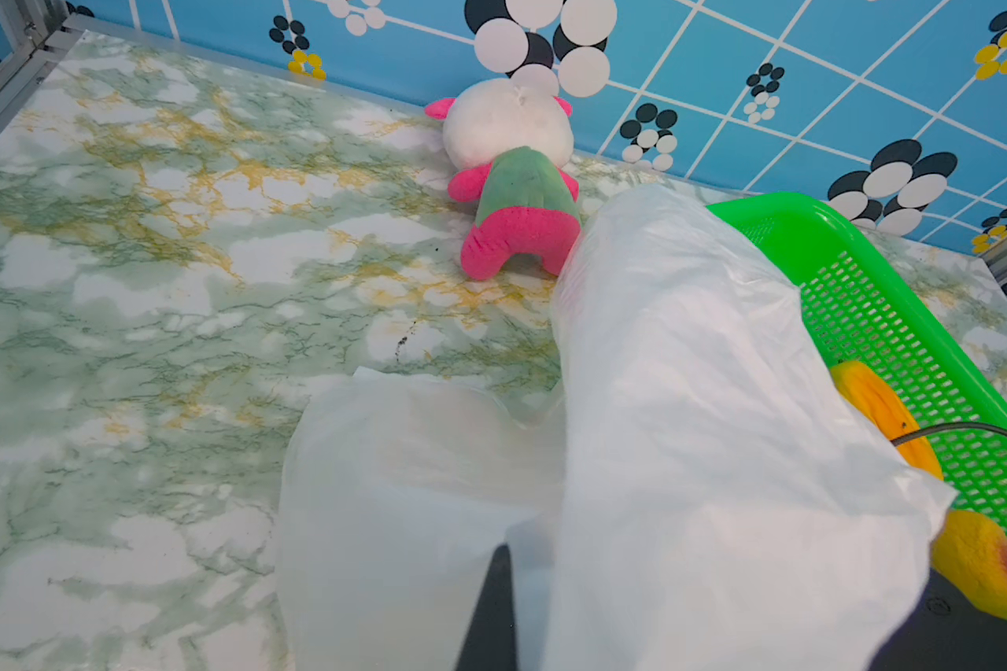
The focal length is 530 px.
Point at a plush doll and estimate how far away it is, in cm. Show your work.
Position in the image: (508, 137)
Edges: (495, 78), (512, 255)
Size in the image = √((512 − 495)² + (255 − 78)²) = 178 px
Actual size ≈ 16.1 cm
Depth = focal length × actual size / size in the image = 530 × 16.1 / 178 = 47.9 cm
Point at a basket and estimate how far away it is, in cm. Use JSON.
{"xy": [870, 320], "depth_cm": 48.6}
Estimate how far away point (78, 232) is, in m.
0.376
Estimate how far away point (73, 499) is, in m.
0.294
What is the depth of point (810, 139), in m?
0.626
